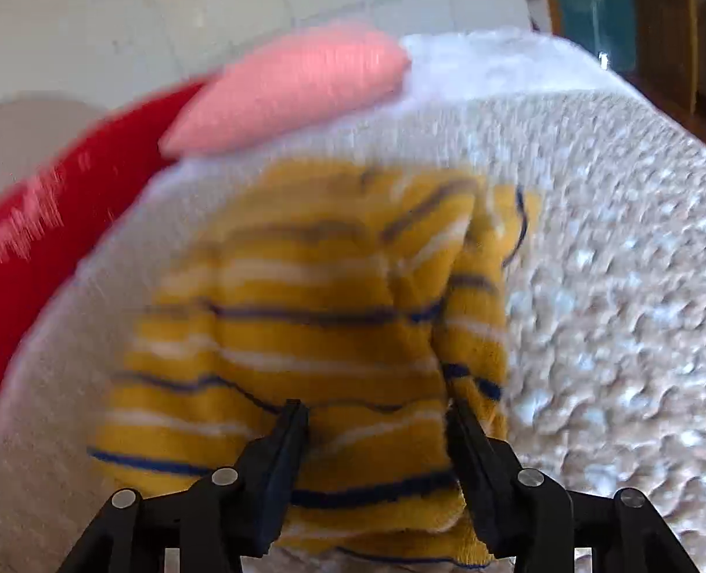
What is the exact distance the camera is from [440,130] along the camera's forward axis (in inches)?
14.18

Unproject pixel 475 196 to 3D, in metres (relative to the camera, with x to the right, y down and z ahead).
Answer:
(0.060, -0.046, 0.166)

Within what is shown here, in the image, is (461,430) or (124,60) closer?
(461,430)

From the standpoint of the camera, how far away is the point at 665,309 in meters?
0.132

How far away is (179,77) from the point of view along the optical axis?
6.244 ft

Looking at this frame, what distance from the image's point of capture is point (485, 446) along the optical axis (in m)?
0.082

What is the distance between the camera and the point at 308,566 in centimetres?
11.2

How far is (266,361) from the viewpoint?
130mm

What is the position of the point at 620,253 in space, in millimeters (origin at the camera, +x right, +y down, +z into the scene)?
(157, -23, 167)

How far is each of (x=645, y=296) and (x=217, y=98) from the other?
1.884 ft

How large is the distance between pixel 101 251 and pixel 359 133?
0.459 m

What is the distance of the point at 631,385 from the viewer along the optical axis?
0.383ft

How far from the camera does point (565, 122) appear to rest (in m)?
0.301

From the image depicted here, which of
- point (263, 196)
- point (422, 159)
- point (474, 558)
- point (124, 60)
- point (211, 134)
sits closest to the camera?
point (474, 558)

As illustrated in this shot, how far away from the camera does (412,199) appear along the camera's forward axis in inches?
6.32

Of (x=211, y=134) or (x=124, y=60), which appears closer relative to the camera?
(x=211, y=134)

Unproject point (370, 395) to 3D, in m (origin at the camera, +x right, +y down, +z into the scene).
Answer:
(0.006, 0.035, 0.112)

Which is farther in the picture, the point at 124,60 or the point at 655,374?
the point at 124,60

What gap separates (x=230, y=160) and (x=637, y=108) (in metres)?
0.599

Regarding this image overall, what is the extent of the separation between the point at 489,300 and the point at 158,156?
796mm

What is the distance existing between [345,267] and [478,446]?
0.084 metres

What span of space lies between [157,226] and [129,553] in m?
0.488

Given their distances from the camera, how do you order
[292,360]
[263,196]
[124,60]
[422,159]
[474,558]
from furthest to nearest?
[124,60]
[422,159]
[263,196]
[292,360]
[474,558]
